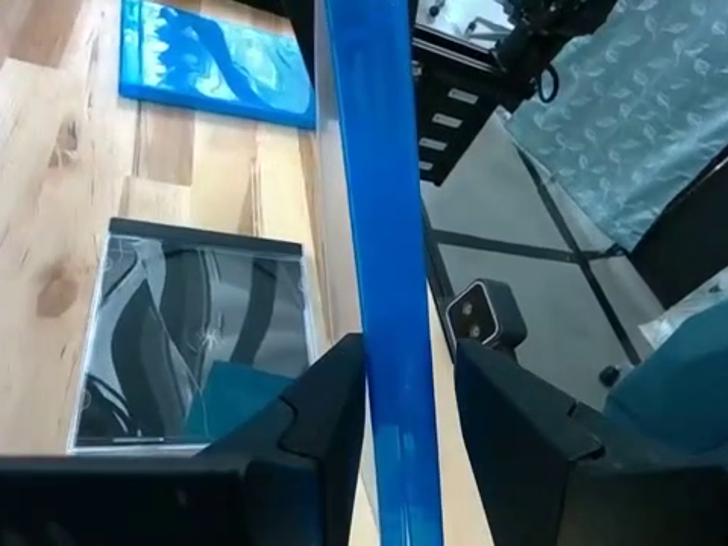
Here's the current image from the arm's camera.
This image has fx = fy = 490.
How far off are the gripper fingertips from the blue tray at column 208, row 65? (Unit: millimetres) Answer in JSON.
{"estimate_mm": 417}
